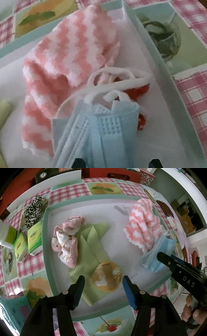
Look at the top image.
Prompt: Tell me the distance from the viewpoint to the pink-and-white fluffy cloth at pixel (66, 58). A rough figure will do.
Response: Around 0.13 metres.

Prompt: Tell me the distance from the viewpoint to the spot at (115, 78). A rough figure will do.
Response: Around 0.13 metres.

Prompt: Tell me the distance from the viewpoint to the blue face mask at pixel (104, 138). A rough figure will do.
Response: Around 0.10 metres.

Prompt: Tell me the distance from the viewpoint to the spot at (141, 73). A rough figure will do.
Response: Around 0.14 metres.

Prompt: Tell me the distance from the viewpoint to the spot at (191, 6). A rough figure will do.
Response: Around 0.22 metres.

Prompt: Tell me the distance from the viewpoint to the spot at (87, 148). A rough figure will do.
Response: Around 0.11 metres.

